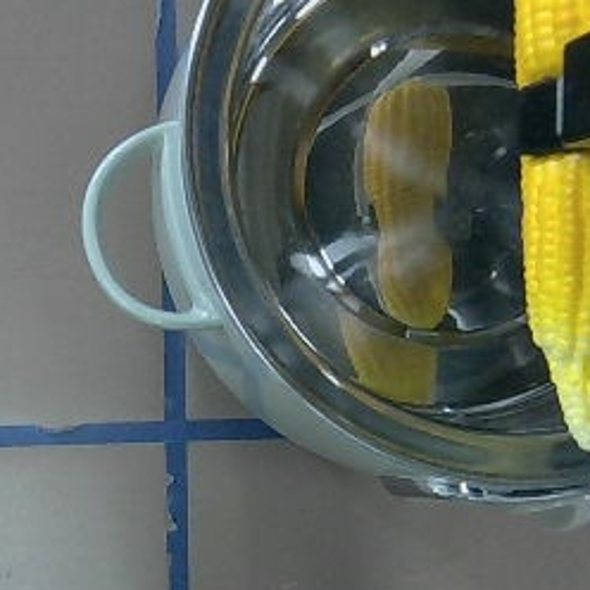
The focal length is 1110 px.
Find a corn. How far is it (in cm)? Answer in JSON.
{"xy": [408, 129], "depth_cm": 43.1}
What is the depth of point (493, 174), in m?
0.433
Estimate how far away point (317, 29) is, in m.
0.413
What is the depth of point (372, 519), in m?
0.509
